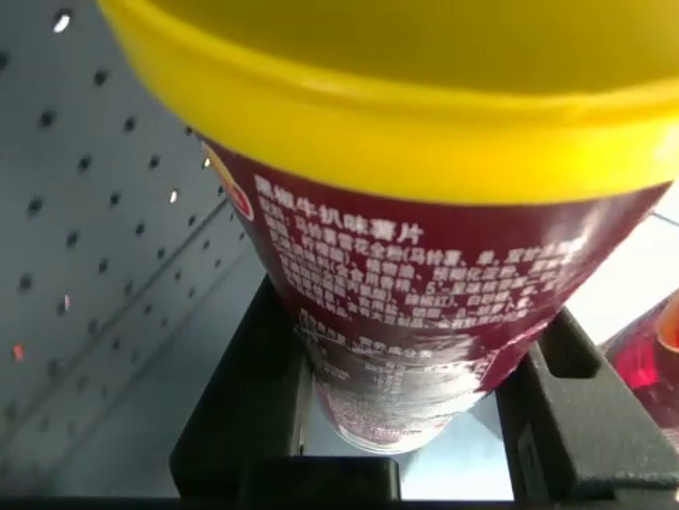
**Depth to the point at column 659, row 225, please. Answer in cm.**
32.1

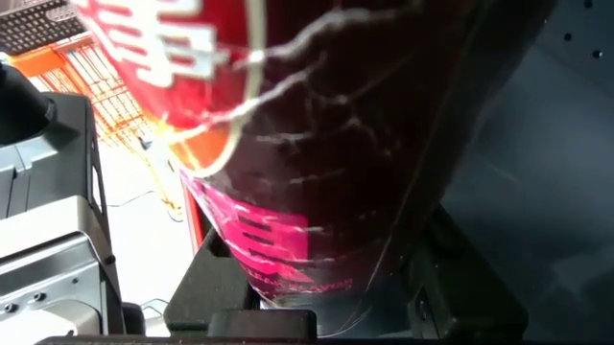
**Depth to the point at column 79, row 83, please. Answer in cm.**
71.5

